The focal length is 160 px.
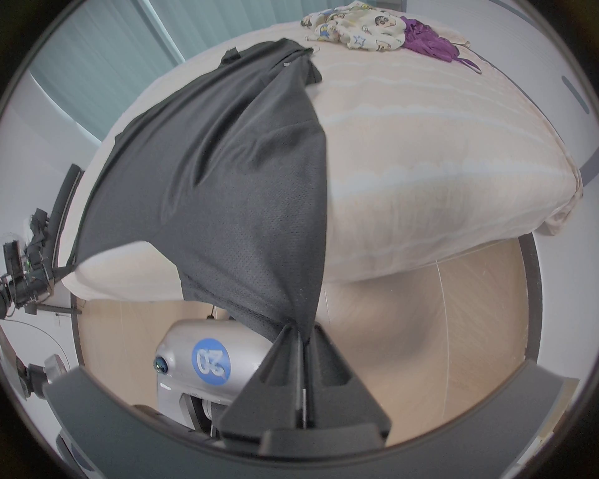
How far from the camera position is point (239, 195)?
112mm

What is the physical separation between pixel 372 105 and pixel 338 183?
0.356 ft

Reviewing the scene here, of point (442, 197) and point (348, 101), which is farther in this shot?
point (348, 101)

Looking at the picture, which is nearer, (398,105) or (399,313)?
(398,105)

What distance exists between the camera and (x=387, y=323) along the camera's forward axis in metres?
0.438

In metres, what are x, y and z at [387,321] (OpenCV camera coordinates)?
(0.280, 0.256, 0.440)

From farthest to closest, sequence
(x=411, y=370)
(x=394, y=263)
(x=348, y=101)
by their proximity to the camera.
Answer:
(x=411, y=370) → (x=394, y=263) → (x=348, y=101)

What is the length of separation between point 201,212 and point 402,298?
572mm

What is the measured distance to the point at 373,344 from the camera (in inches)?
16.84

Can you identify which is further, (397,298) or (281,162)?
(397,298)

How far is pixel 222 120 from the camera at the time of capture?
13.2 cm

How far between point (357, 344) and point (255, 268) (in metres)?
0.505

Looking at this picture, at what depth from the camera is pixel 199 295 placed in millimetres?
125

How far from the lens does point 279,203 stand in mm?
109

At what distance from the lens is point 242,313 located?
0.367 feet

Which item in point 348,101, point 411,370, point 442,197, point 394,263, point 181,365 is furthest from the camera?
point 411,370

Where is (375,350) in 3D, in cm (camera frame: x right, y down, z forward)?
(24.1, 35.1, 42.0)

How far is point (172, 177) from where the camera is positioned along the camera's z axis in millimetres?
130

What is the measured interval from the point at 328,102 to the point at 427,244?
0.182 metres

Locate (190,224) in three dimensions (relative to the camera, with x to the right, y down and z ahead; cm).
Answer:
(-8.8, -1.2, 11.6)

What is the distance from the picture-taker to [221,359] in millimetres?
246

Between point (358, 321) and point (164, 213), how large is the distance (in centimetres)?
53.9

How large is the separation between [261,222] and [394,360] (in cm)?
59.2
